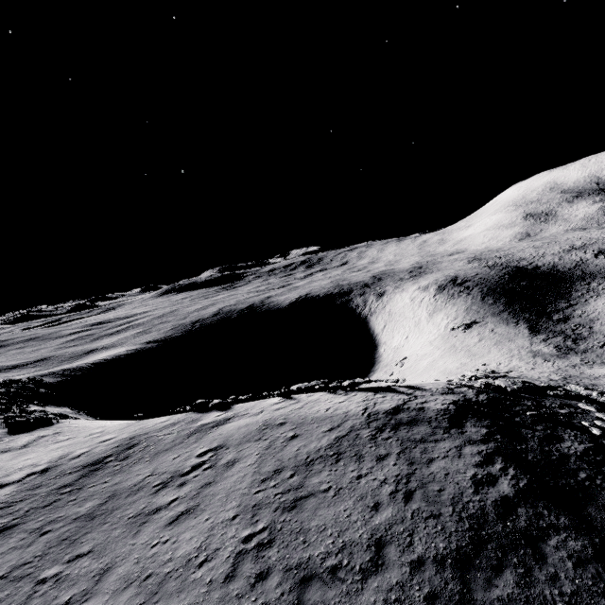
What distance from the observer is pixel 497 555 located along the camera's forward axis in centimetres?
812

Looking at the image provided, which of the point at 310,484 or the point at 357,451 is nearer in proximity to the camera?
the point at 310,484

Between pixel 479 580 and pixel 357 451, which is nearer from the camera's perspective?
pixel 479 580

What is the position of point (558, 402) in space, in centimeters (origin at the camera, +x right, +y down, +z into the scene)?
(1561, 609, 1847)

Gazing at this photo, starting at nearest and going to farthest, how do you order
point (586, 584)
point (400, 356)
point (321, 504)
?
point (586, 584)
point (321, 504)
point (400, 356)

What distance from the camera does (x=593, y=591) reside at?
7.17m

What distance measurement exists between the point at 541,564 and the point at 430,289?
76.1m

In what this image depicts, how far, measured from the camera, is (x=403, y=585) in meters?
7.60

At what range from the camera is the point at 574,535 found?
8.53 meters

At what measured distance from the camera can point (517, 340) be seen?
1937 inches

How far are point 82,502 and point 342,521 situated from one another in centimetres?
1098

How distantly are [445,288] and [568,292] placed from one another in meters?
22.9

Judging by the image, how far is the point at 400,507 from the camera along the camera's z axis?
32.2ft

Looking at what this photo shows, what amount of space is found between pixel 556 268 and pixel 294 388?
80.6 m

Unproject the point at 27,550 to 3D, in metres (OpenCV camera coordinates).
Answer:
(-9.62, 8.70, 10.60)

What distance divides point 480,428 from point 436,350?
48335mm

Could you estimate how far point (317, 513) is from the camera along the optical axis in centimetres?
998

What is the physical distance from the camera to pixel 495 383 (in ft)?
72.6

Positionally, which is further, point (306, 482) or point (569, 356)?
point (569, 356)

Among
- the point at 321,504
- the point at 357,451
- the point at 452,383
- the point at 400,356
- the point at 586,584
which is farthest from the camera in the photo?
the point at 400,356

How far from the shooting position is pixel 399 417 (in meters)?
15.2

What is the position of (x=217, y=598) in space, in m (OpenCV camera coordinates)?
(-2.19, 7.67, 7.83)

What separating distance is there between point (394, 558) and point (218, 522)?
5706mm
